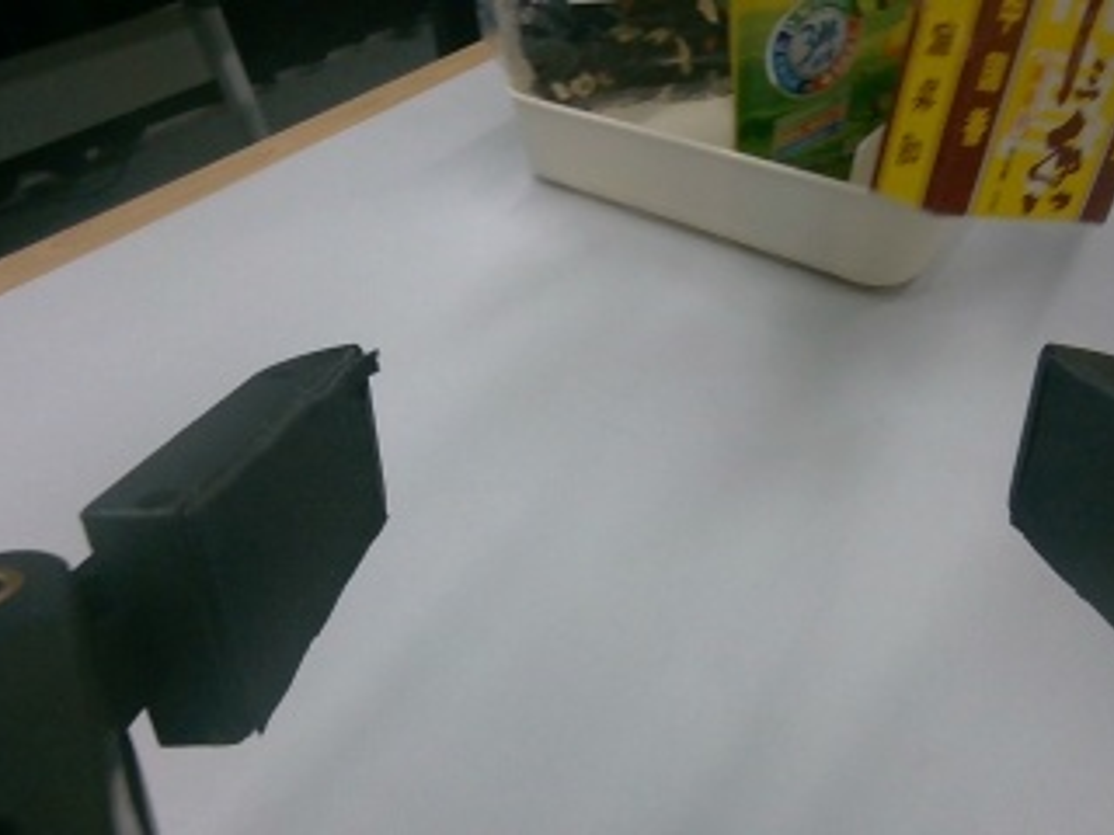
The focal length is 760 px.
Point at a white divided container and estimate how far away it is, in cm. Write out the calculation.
Location: (645, 154)
Edge pixels: (518, 99), (947, 243)
Apparent size = sqrt((947 - 518)^2 + (243 - 99)^2) = 453 px
True size: about 20.9 cm
Distance = focal length * true size / apparent size = 760 * 20.9 / 453 = 35.1 cm
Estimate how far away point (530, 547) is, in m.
0.240
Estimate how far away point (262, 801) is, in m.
0.187
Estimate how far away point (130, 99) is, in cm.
151.4
